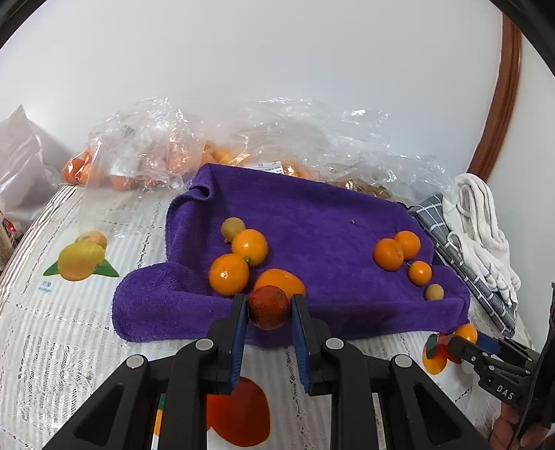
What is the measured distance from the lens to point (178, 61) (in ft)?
0.937

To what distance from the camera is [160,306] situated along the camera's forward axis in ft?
0.408

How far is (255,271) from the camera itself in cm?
20.5

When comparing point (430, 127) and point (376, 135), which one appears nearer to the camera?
point (376, 135)

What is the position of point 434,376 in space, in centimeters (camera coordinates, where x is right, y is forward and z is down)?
(16.2, 15.1, 14.8)

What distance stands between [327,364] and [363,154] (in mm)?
373

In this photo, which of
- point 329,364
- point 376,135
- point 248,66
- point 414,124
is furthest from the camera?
point 414,124

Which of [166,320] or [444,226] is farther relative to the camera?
[444,226]

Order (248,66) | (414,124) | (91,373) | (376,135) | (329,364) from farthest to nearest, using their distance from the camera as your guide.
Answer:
(414,124) > (376,135) > (248,66) > (91,373) > (329,364)

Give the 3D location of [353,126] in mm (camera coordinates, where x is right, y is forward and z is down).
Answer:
(129, 350, -168)

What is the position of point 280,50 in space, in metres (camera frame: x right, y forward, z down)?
(0.009, 0.307, -0.298)

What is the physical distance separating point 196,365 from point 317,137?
0.372m

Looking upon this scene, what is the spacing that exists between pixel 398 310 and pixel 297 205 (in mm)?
196

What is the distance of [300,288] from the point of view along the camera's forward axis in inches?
6.67

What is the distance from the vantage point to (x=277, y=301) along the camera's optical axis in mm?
111

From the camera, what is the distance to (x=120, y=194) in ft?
0.803

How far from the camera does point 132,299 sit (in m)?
0.123

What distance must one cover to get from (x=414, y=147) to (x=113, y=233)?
0.597 metres

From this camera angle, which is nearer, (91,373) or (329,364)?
(329,364)

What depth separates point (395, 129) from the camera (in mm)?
424

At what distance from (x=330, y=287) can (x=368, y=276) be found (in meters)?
0.058

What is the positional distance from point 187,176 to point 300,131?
20.0cm

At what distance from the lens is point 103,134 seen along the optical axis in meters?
0.226
